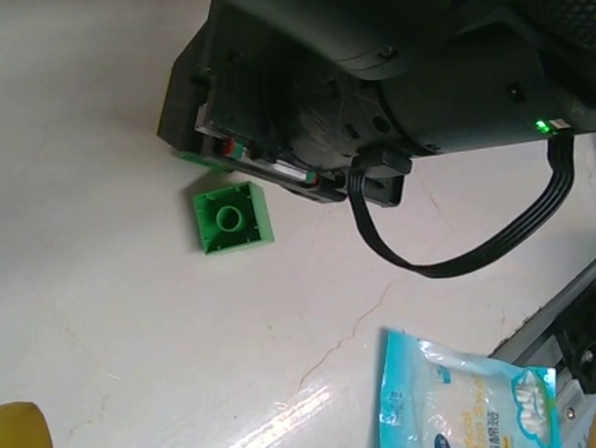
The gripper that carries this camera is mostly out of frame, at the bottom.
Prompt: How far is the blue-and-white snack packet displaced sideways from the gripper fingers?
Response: right: 9.7 cm

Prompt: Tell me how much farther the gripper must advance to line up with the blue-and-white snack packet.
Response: 19.7 cm

